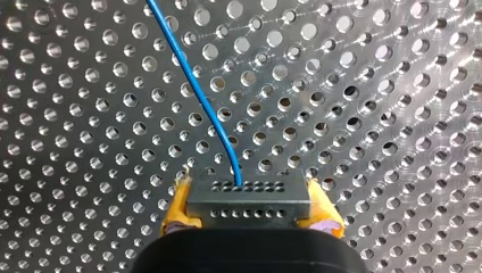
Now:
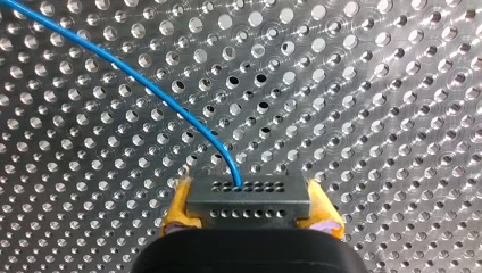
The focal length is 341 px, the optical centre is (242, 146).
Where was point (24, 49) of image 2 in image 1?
[238, 87]
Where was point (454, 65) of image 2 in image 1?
out of view
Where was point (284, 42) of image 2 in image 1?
out of view
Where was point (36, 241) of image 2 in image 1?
out of view
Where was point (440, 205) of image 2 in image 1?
out of view
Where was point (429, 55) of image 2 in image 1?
out of view
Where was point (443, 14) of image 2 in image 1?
out of view
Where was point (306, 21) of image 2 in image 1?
out of view
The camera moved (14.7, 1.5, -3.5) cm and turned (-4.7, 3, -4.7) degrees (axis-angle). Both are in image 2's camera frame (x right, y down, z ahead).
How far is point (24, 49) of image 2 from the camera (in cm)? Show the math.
In image 1: (238, 87)
Lens distortion: small
With the camera's turn undone = (238, 87) rotated by (4.7, -3, 4.7) degrees = (226, 57)
Parallax in x = 226 - 24 = 202 px
Pixels from centre = 226 - 242 = -16 px
Depth = (focal length * move right - pixels from centre * move ahead) / parallax = (341 * 14.7 - (-16) * (-3.5)) / 202 = (5012.7 - 56) / 202 = 4956.7 / 202 = 24.5 cm
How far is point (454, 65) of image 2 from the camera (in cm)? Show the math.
In image 1: out of view, so can't triangulate
Depth by eye ~ 22.3 cm
